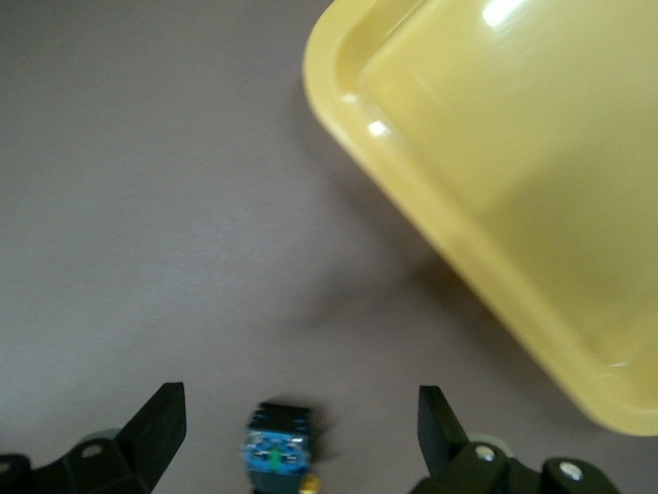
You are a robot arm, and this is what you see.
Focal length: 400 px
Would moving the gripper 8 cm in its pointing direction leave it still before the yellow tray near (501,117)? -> no
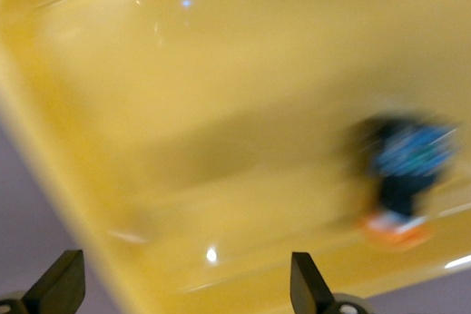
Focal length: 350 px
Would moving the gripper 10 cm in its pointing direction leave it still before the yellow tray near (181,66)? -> no
